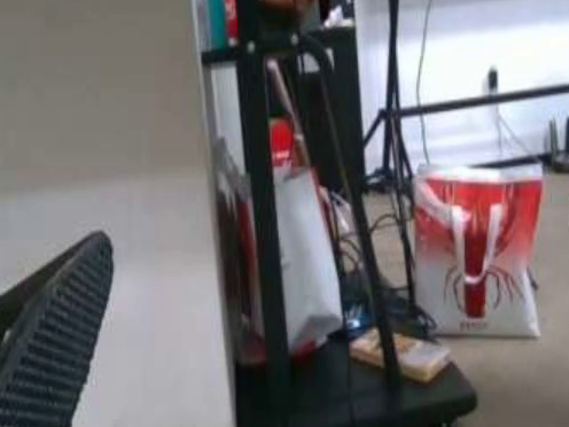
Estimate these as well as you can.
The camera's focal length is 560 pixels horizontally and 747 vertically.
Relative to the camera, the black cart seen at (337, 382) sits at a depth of 1.11 metres.
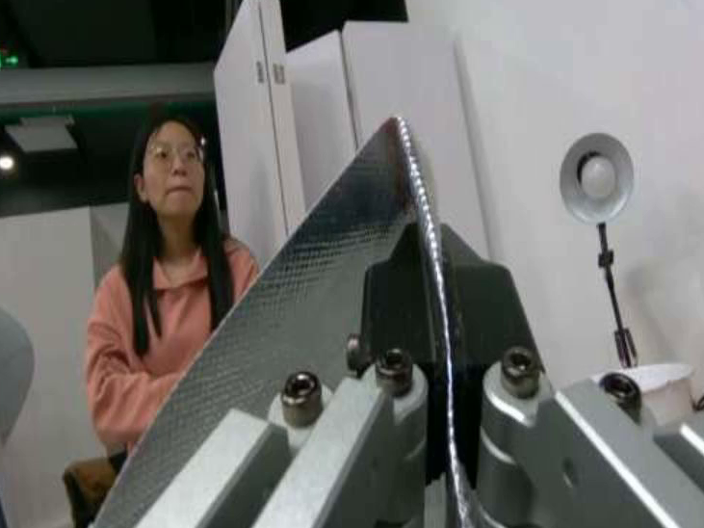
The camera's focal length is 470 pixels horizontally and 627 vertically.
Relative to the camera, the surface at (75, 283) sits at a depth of 3.40 metres.
